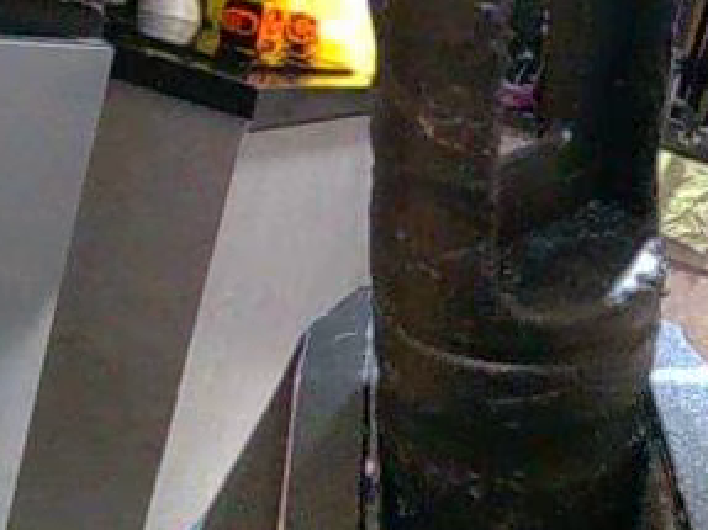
I'd like the distance from the camera to the point at (388,75). [millimetres] A rough figure will do. Approx. 59 mm.
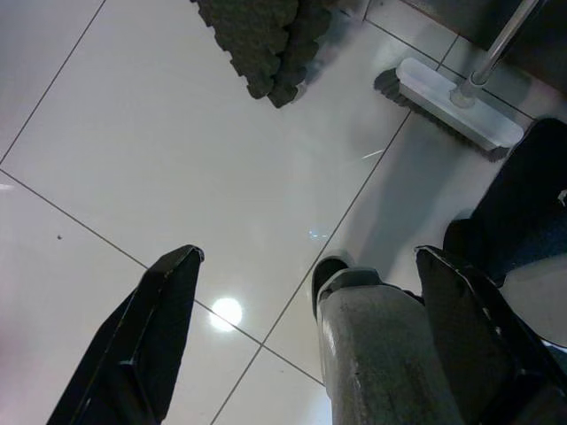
I'd like the distance from the camera to the point at (379,154). [millimetres] A rough figure will do. Approx. 611 mm.
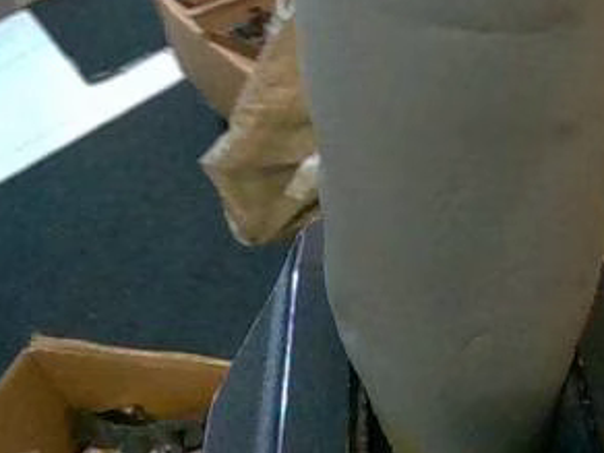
I'd like the distance from the camera to the point at (228,168). [millimetres] A rough figure will do. Approx. 982 mm.
